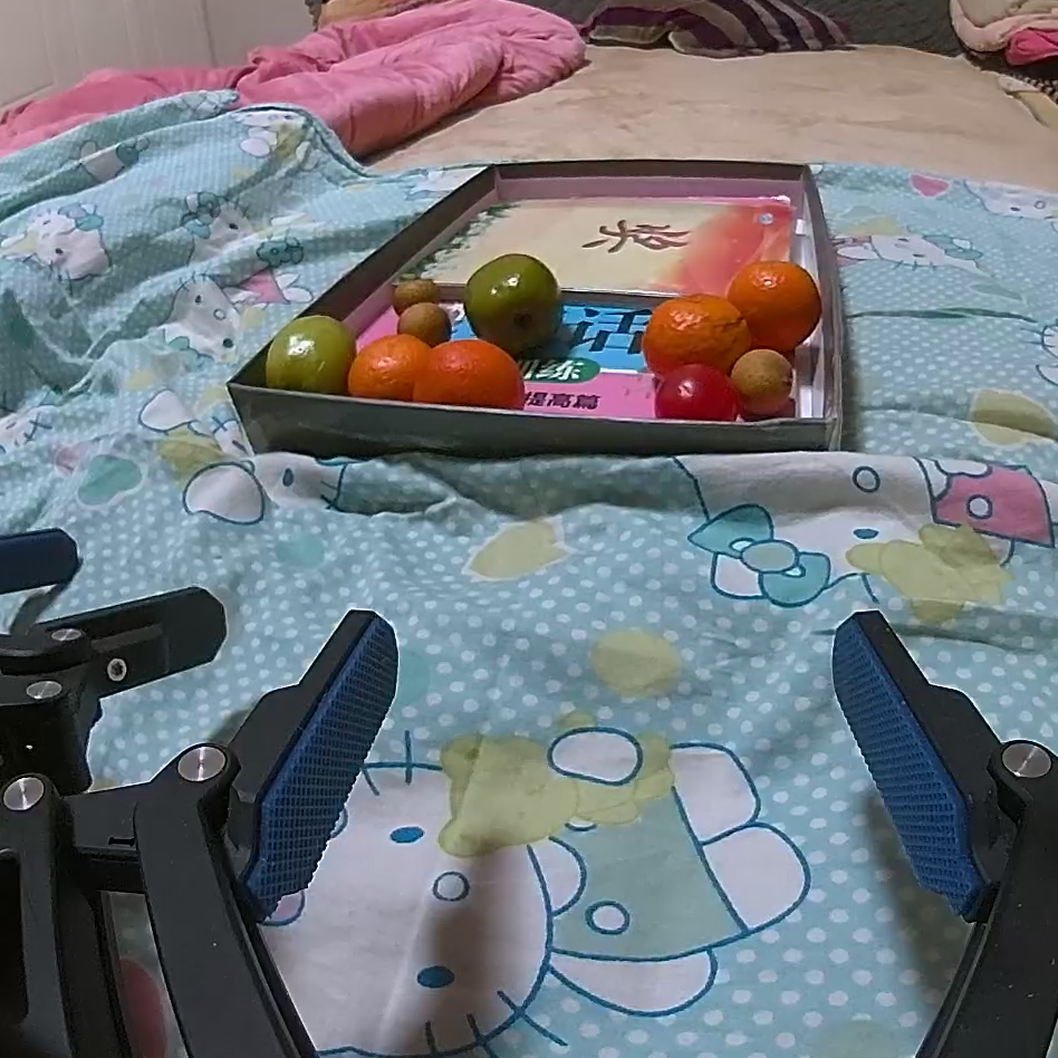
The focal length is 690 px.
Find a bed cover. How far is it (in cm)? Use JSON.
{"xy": [612, 881], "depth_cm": 12.7}
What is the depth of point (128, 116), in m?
0.462
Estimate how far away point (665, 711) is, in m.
0.162
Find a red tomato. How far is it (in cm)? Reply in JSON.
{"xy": [692, 392], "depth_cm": 22.9}
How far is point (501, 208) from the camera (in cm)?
44.3
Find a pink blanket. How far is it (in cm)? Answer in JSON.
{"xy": [383, 79], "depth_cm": 70.5}
